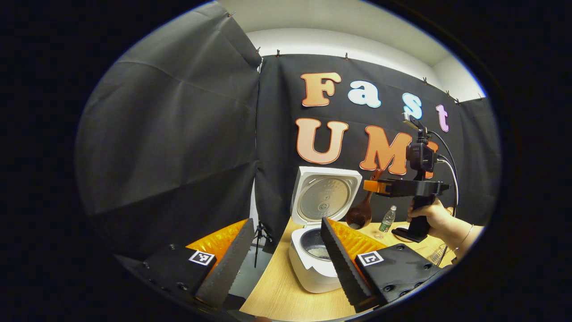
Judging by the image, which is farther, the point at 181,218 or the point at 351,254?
the point at 181,218

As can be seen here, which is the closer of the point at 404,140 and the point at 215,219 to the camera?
the point at 215,219

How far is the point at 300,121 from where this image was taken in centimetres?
89.8

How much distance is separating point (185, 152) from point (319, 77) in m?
0.967

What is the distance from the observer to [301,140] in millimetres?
914

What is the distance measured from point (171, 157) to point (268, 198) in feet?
2.667

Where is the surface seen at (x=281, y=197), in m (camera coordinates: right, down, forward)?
(-0.041, 0.297, 1.074)

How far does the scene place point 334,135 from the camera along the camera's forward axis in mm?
845

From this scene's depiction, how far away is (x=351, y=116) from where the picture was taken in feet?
2.644

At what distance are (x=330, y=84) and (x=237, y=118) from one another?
0.671m

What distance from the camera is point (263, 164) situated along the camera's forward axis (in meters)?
1.007

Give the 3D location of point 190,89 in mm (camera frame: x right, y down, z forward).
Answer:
(-343, -298, 356)

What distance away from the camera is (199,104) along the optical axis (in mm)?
427

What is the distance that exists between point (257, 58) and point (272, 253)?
81.62 inches

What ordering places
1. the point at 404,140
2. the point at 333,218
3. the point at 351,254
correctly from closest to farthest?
the point at 351,254 < the point at 333,218 < the point at 404,140

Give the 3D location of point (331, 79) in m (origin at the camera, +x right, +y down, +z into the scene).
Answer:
(0.317, -0.662, 0.808)

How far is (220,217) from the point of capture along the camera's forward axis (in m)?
0.635

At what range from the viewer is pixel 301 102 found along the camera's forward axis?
88.2cm

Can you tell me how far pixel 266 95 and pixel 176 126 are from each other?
754mm

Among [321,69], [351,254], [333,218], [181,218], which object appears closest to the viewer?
[351,254]

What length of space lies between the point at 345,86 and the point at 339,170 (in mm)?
749

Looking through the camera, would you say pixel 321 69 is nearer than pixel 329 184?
No

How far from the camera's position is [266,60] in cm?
88.7
